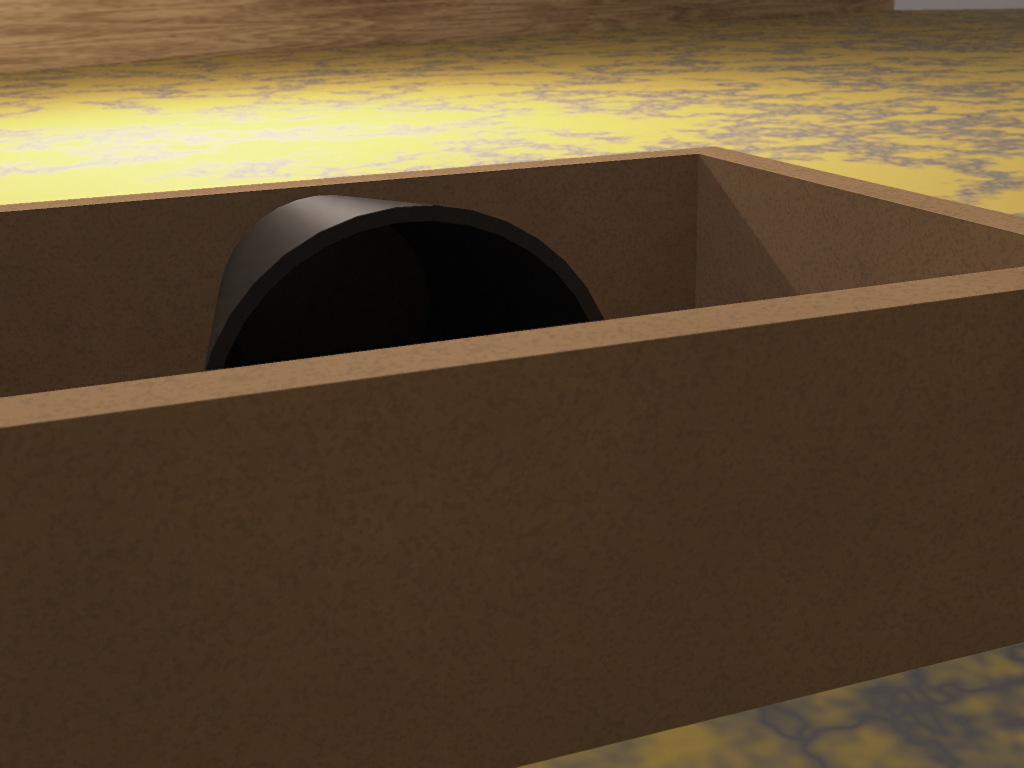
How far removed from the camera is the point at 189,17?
2687 mm

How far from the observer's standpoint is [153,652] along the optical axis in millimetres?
172

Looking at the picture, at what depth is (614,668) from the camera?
201mm

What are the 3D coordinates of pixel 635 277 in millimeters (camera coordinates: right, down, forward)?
(42, -36, 388)

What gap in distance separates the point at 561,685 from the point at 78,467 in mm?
89

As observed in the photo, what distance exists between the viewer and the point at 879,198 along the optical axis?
29.4 centimetres

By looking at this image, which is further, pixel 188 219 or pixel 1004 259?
pixel 188 219

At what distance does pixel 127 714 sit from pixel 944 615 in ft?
0.496

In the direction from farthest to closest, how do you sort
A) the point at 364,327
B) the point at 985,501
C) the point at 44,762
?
the point at 364,327 > the point at 985,501 > the point at 44,762

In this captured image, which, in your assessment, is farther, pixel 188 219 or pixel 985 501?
pixel 188 219

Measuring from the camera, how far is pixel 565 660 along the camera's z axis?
197mm

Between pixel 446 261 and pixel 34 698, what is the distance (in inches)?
6.39

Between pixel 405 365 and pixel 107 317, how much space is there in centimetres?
19.2

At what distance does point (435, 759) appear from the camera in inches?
7.64

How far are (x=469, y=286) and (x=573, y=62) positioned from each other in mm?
1889

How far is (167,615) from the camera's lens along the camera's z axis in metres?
0.171

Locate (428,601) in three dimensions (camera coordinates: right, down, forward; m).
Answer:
(-0.013, 0.035, 0.184)

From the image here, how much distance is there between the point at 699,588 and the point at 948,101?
46.05 inches

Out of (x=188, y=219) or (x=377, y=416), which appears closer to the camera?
(x=377, y=416)

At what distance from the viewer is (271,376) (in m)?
0.172

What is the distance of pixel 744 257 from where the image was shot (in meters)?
0.362

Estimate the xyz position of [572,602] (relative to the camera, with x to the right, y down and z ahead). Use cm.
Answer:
(1.0, 3.7, 19.4)

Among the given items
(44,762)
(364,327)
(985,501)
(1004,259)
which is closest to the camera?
(44,762)
